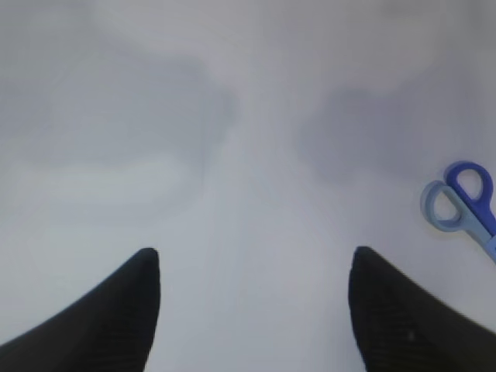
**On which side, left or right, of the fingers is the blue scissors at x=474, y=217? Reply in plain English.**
The blue scissors at x=474, y=217 lies to the gripper's right.

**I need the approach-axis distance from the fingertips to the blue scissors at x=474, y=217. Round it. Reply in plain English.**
For the fingertips to be even with the blue scissors at x=474, y=217, the arm must advance 5 inches.

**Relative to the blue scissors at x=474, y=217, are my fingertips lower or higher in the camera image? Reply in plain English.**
In the camera image, the fingertips appear lower than the blue scissors at x=474, y=217.

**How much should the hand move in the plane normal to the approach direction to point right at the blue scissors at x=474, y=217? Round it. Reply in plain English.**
Aligning the claw with the blue scissors at x=474, y=217 in the end effector's frame takes 6 inches to the right and 2 inches down.

